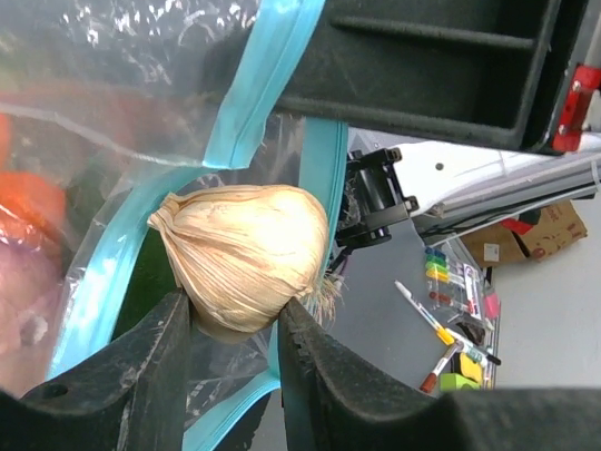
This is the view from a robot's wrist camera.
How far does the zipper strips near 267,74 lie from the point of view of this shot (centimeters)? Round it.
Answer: Approx. 12 centimeters.
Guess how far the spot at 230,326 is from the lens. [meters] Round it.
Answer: Approx. 0.13 meters.
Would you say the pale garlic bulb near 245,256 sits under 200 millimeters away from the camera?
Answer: Yep.
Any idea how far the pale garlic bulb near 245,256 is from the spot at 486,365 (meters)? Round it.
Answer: Approx. 0.80 meters.
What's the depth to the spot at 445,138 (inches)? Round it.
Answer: Approx. 5 inches.
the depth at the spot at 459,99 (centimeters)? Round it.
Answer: Approx. 13 centimeters.
